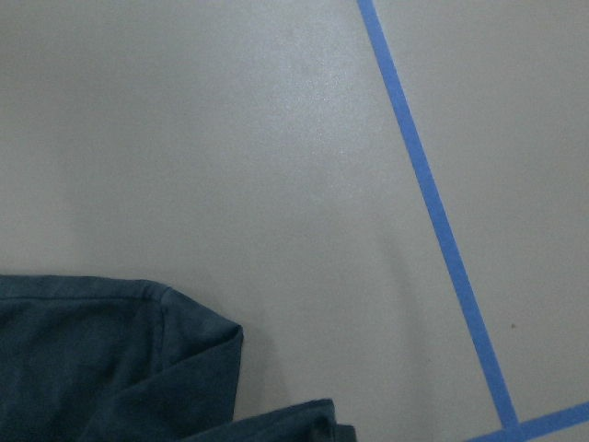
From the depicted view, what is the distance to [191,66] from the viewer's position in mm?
287

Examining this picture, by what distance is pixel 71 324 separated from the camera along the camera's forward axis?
0.834 feet

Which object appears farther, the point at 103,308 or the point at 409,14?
the point at 409,14

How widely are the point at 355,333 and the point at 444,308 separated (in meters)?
0.06

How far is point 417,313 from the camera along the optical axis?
25.5 cm

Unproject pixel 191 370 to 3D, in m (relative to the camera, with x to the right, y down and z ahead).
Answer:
(-0.057, 0.083, 0.235)

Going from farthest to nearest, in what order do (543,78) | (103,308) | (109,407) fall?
(543,78) → (103,308) → (109,407)

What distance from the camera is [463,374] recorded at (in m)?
0.25

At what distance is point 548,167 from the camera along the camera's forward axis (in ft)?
0.88

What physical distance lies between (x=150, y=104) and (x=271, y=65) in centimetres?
8.4

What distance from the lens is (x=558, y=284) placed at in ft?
0.84

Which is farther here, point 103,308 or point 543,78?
point 543,78

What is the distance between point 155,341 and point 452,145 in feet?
0.72

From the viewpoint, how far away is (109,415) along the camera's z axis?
8.68 inches

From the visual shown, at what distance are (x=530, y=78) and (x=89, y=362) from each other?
32.9 cm

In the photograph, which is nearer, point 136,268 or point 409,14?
point 136,268

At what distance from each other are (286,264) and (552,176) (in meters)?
0.18

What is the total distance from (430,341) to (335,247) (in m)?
0.08

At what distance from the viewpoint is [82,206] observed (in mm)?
274

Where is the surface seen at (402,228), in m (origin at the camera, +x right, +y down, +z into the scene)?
(0.066, 0.006, 0.264)

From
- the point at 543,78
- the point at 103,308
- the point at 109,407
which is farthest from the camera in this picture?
the point at 543,78

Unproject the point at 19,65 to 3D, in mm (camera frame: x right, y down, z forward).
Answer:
(-190, -106, 291)

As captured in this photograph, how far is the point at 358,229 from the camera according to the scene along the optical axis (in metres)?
0.27
